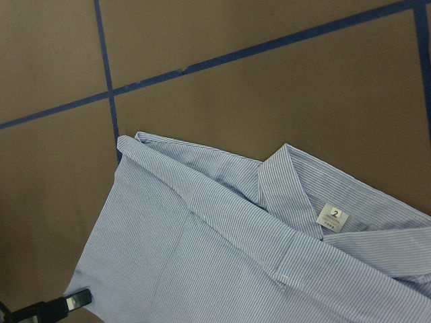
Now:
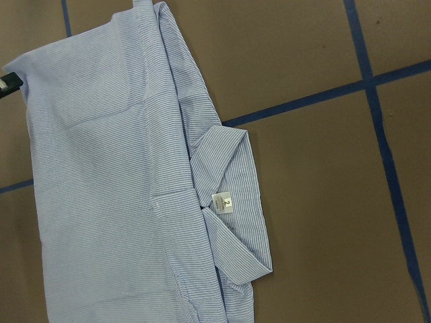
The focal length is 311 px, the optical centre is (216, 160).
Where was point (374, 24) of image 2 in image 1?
out of view
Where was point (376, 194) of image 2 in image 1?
[412, 124]
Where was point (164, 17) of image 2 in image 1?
out of view
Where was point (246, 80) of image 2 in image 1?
[280, 0]
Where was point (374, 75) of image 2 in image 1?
out of view
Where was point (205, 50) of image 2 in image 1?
out of view
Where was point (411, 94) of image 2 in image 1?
out of view
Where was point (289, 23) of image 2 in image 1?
out of view
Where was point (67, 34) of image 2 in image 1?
out of view
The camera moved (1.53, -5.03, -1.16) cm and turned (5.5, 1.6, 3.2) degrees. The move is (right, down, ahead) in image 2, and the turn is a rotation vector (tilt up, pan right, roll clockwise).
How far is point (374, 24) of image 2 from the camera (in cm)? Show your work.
Match in image 1: out of view, so can't triangulate
Estimated depth ≈ 31.5 cm
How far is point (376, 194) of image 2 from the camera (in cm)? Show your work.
Match in image 1: (412, 124)
Lens distortion: small
With the camera's turn undone = (412, 124) rotated by (-5.5, -1.6, -3.2) degrees = (397, 144)
Shift in y = 144 − 194 = -50 px
Pixels from centre = 144 − 160 = -16 px
Depth = (focal length × move down − pixels from centre × move ahead) / shift = (311 × (-5.03) − (-16) × (-1.16)) / (-50) = (-1564.33 − 18.56) / (-50) = -1582.89 / (-50) = 31.7 cm
